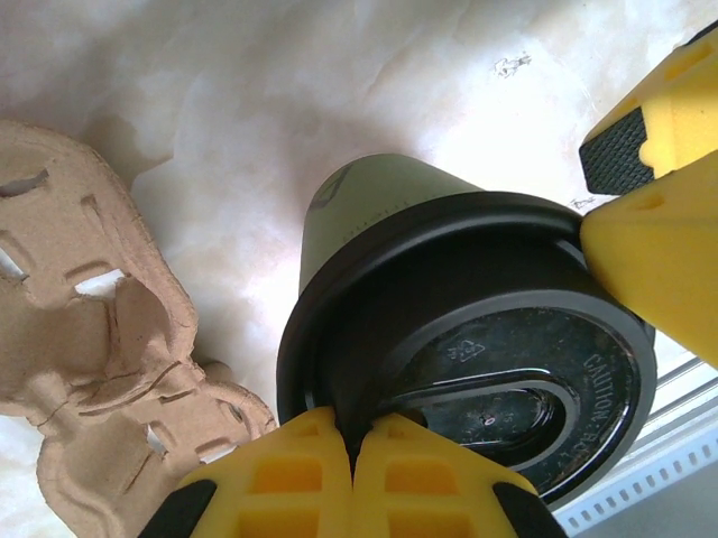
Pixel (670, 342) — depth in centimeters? 26 cm
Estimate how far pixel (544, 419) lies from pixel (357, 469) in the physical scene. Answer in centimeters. 5 cm
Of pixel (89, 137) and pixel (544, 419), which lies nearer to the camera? pixel (544, 419)
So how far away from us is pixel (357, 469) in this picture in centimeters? 7 cm
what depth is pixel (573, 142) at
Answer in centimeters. 19 cm
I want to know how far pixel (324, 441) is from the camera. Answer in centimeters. 8 cm
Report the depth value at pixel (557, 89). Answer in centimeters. 18 cm
